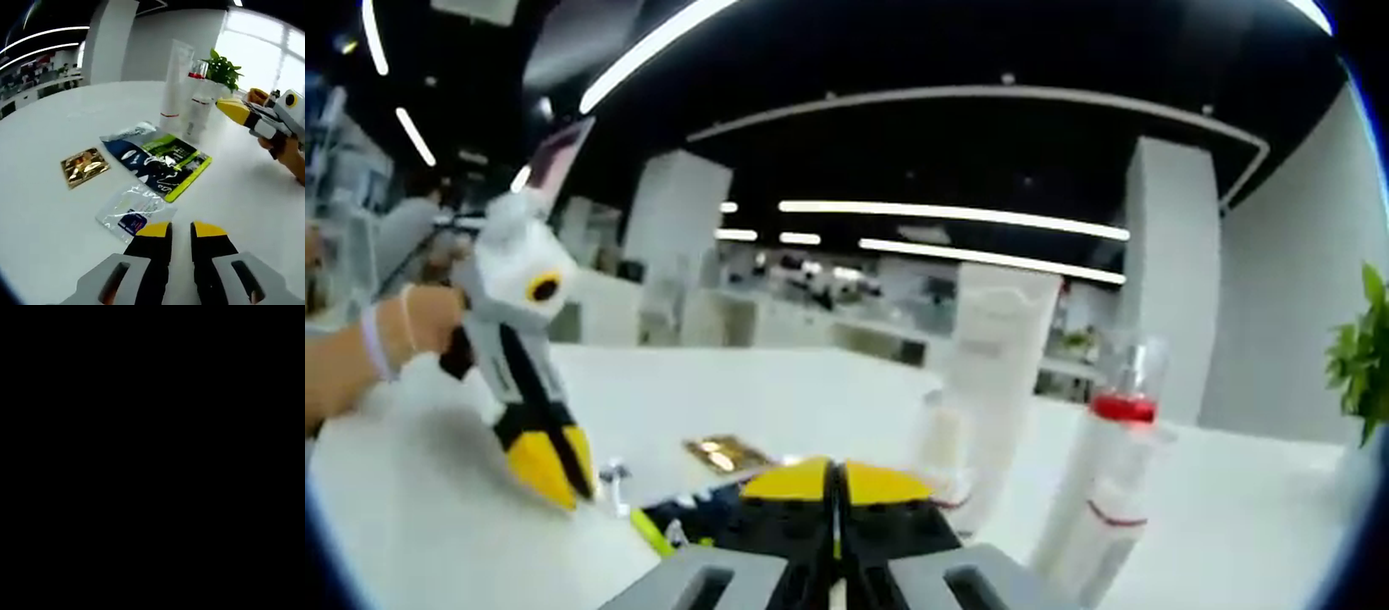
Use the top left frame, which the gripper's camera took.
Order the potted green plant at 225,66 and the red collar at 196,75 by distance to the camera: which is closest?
Going with the red collar.

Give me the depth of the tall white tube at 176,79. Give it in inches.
Roughly 8.8 in from the viewpoint.

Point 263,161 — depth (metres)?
0.234 m from the camera.

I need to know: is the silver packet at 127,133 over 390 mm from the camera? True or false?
false

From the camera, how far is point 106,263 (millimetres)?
Around 46 mm.

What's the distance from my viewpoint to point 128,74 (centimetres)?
I'd estimate 291.7 cm.

